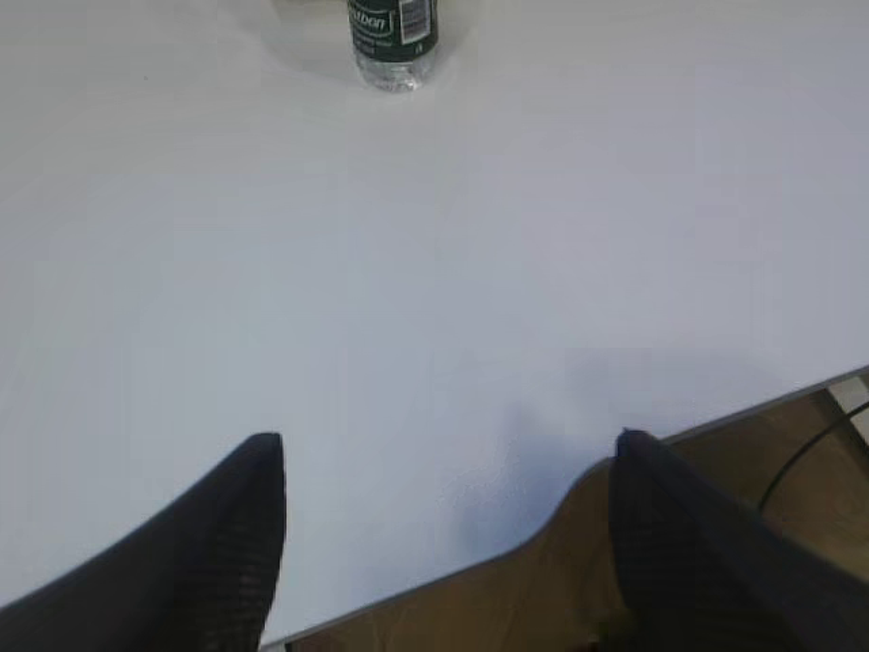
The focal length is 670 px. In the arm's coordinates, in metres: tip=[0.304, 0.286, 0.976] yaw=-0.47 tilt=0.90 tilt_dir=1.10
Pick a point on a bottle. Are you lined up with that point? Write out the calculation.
Bottle: pixel (394, 33)
Spot straight below the gripper: (441, 616)
Gap right in the image ~ -0.032 m
Gap up in the image ~ 0.330 m
Image right, in the arm's axes = (cos(yaw), sin(yaw)) = (cos(-0.47), sin(-0.47)) = (0.892, -0.453)
Image up, in the arm's axes = (-sin(yaw), cos(yaw)) = (0.453, 0.892)
Move = gap right * image right + gap up * image up = -0.032 * (0.892, -0.453) + 0.330 * (0.453, 0.892) = (0.121, 0.309) m
Goal = tip + move = (0.304, 0.286) + (0.121, 0.309) = (0.425, 0.595) m
Length of the move = sqrt(0.121**2 + 0.309**2) = 0.332 m
Lined up (within 0.02 m)? 0.332 >= 0.02, so no
